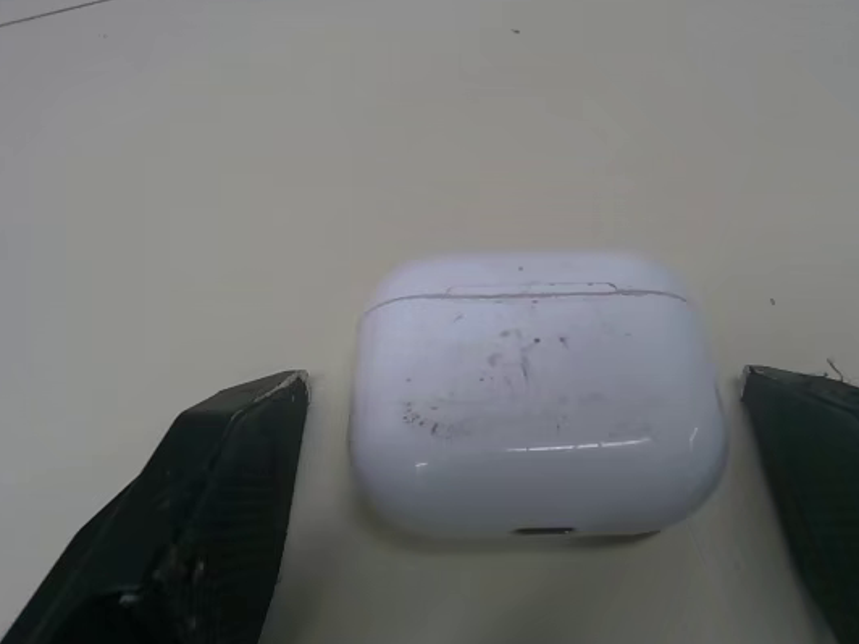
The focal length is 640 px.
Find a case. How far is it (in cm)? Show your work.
Position in the image: (535, 393)
Endpoints: (352, 397), (720, 397)
Apparent span = 720 - 352 = 368 px
Physical span ≈ 5.0 cm
Depth = focal length * physical span / apparent span = 640 * 5.0 / 368 = 8.7 cm
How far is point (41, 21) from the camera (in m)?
0.186
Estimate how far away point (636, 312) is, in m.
0.091
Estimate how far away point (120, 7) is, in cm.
19.0
